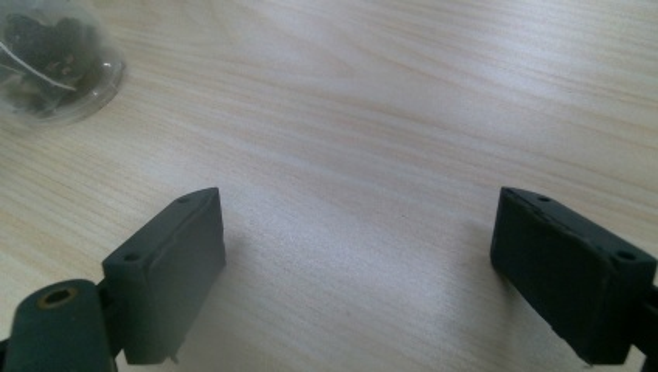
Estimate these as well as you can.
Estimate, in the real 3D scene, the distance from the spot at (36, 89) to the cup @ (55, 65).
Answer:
11 millimeters
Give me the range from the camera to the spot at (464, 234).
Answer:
108 millimeters
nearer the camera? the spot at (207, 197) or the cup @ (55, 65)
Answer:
the spot at (207, 197)
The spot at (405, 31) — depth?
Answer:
154 millimeters
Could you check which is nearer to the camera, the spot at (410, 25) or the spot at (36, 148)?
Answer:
the spot at (36, 148)
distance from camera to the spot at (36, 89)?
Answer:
120 millimeters
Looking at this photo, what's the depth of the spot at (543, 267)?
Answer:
72 millimeters
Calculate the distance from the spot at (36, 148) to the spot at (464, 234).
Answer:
156 millimeters
